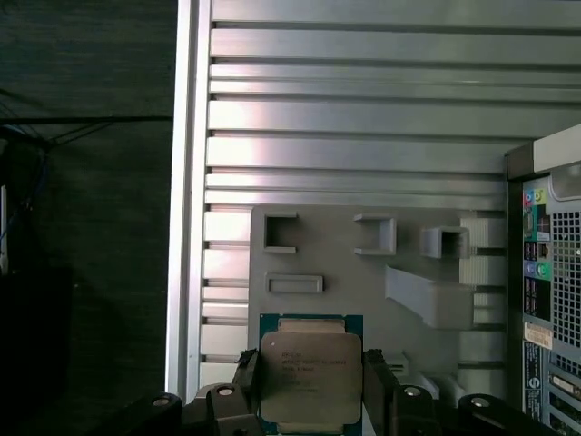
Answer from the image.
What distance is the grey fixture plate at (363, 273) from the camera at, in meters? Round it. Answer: Roughly 0.37 meters.
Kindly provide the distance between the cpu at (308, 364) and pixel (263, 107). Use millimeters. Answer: I'd say 299 millimeters.
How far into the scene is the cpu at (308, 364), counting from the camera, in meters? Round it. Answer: I'd estimate 0.15 meters.
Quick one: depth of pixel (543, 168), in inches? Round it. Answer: 12 inches.
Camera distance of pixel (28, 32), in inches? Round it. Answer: Depth: 50 inches.
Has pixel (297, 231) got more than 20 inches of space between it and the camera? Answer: no
